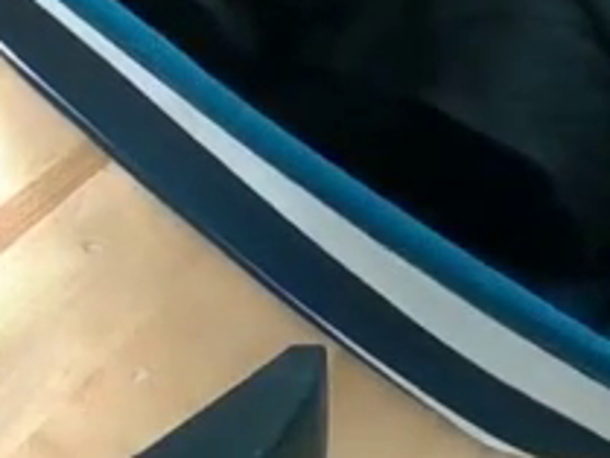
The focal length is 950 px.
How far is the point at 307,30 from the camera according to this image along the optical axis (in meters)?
0.244

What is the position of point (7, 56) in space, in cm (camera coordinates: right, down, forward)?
(-8.8, -5.2, 29.3)

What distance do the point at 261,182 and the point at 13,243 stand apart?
13.3 cm

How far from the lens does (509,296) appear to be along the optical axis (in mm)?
142

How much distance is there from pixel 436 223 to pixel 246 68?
0.214 ft

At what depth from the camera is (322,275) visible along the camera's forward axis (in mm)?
207

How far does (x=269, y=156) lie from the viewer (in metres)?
0.154

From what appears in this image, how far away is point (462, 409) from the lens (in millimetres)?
227

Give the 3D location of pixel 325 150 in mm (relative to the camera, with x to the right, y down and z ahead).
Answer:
(6, -22, 262)

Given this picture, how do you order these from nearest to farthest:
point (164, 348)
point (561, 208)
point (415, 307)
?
point (415, 307) < point (561, 208) < point (164, 348)

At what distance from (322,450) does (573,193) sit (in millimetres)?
137

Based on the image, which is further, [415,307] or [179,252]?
[179,252]

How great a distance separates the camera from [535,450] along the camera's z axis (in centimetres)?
21.9

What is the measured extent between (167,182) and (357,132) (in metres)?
0.052

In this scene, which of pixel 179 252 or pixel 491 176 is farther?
pixel 179 252

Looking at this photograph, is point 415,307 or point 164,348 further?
point 164,348

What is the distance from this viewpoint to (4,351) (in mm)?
268

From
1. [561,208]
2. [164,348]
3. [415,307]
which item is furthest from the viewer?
[164,348]

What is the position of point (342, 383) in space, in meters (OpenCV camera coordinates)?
(0.011, 0.044, 0.266)

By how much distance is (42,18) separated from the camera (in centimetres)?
20.1

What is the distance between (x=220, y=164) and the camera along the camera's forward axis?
187 millimetres

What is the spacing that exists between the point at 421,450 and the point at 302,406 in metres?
0.179
